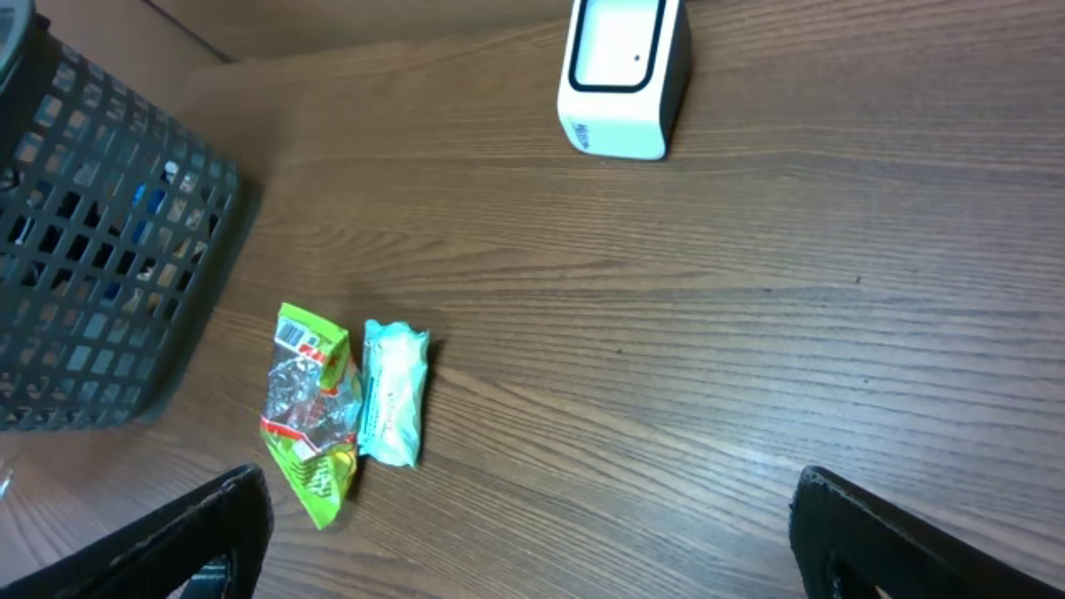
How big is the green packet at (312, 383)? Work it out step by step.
True span ≈ 17.6 cm
Edges: (303, 505), (318, 316)
Apparent span = sqrt((318 - 303)^2 + (505 - 316)^2) = 190 px
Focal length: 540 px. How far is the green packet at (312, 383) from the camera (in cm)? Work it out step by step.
Distance from the camera = focal length * true span / apparent span = 540 * 17.6 / 190 = 50.0 cm
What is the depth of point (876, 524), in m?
0.071
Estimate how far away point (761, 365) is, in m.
0.371
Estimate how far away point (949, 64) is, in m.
0.375
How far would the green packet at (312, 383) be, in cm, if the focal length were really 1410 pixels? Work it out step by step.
Distance from the camera = focal length * true span / apparent span = 1410 * 17.6 / 190 = 130.6 cm
